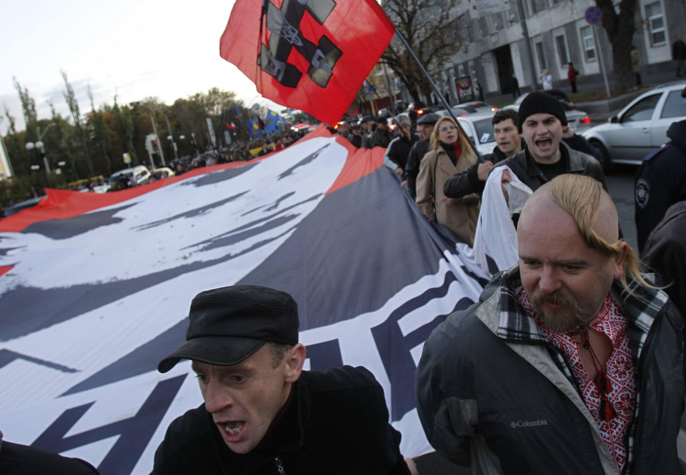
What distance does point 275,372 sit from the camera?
1.80 m

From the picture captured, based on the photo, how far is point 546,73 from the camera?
2800cm

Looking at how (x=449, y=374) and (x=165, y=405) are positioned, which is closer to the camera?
(x=449, y=374)

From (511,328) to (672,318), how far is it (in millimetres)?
573

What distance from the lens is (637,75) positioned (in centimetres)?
2388

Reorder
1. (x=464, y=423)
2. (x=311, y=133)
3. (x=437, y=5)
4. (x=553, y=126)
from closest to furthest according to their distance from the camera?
1. (x=464, y=423)
2. (x=553, y=126)
3. (x=311, y=133)
4. (x=437, y=5)

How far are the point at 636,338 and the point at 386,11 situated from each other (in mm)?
32893

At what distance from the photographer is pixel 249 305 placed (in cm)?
177

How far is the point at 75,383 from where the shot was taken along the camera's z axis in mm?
3816

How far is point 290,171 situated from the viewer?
8.05 meters

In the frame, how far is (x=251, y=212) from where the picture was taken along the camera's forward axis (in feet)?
22.3

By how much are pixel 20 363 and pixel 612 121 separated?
10.7 m

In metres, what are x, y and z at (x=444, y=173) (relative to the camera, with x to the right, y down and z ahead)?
(0.90, -0.57, 4.98)

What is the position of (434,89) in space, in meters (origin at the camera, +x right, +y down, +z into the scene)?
(0.66, -1.06, 4.05)

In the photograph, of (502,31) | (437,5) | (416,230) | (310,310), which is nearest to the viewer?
(310,310)

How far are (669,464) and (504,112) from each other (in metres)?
2.90

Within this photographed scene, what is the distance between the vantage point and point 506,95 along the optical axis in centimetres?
4316

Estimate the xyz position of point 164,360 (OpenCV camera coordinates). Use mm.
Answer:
(-556, 383, 1766)

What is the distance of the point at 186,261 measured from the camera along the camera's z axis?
575cm

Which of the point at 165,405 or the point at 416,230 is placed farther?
the point at 416,230

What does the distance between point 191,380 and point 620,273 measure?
2.68 meters

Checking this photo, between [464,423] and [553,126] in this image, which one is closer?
[464,423]

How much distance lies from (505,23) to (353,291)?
4206 centimetres
